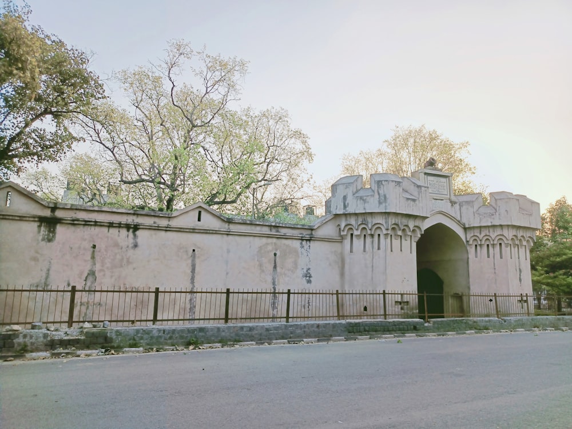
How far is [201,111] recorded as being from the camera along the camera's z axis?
23.7 m

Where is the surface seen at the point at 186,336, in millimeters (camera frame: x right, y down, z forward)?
(-2343, 2867, 9797)

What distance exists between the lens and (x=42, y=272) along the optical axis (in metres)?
11.1

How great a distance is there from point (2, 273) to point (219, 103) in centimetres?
1580

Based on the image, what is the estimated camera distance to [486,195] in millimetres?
33031

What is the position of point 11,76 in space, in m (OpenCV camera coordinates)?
(-7.29, -3.66, 11.06)

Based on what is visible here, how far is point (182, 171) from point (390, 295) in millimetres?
12432

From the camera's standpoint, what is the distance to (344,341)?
38.7ft

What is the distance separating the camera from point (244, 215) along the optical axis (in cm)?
2464

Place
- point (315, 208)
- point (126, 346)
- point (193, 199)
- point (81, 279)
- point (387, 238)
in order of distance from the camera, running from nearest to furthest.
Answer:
point (126, 346) → point (81, 279) → point (387, 238) → point (193, 199) → point (315, 208)

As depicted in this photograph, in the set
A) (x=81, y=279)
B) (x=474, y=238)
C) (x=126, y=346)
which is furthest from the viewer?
(x=474, y=238)

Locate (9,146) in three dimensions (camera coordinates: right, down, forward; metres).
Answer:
(-8.70, -2.15, 13.13)

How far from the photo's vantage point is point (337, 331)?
12.0 metres

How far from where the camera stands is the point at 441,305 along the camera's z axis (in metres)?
20.0

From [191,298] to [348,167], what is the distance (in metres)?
25.6

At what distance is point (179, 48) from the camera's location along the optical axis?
23.3 meters

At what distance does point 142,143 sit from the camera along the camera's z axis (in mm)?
22750

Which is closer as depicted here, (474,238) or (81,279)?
(81,279)

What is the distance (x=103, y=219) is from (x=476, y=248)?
1518 cm

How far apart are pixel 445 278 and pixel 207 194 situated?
41.7ft

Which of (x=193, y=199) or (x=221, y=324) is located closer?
(x=221, y=324)

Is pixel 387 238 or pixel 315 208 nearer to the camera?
pixel 387 238

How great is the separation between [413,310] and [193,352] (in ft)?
29.4
